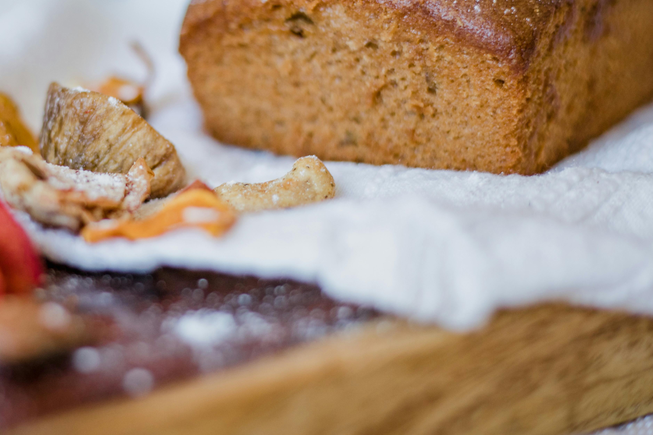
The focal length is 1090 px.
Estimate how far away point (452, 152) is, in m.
0.330
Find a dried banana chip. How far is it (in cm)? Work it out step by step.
Pixel: (282, 189)
Edge pixels: (222, 201), (331, 178)
Apparent size = √((331 − 222)² + (201 − 178)²) = 111 px
True size ≈ 3.0 cm
Depth = focal length × true size ÷ apparent size = 1090 × 3.0 ÷ 111 = 29.5 cm
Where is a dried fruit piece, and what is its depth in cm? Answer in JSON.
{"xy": [62, 189], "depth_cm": 27.6}
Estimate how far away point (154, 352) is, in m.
0.231
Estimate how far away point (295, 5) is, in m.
0.339
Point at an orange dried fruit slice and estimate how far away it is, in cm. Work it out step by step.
Pixel: (170, 218)
Edge pixels: (81, 234), (229, 206)
Apparent size = √((229 − 81)² + (234 − 206)²) = 151 px
True size ≈ 3.7 cm
Depth = focal length × true size ÷ apparent size = 1090 × 3.7 ÷ 151 = 26.7 cm
